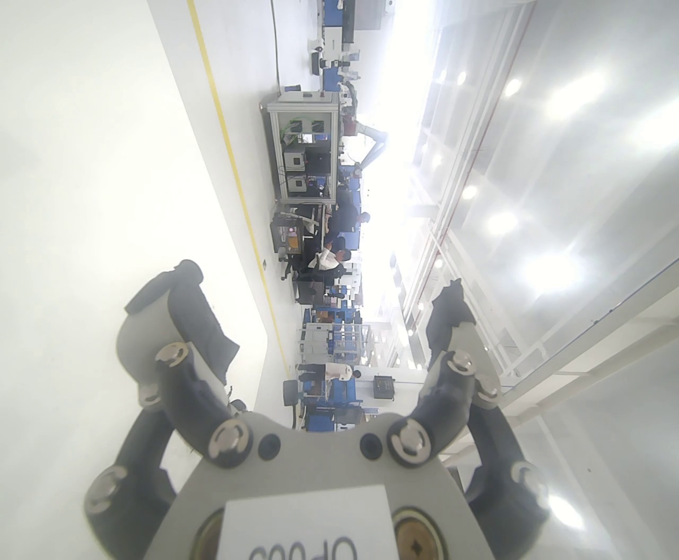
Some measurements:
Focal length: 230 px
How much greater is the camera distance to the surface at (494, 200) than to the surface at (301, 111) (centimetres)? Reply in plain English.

My estimate is 261 cm.

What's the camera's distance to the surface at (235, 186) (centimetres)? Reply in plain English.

About 214 cm from the camera.

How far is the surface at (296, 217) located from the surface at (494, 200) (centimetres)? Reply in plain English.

483 cm

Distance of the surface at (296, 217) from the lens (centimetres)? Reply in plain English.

Somewhere near 337 cm.

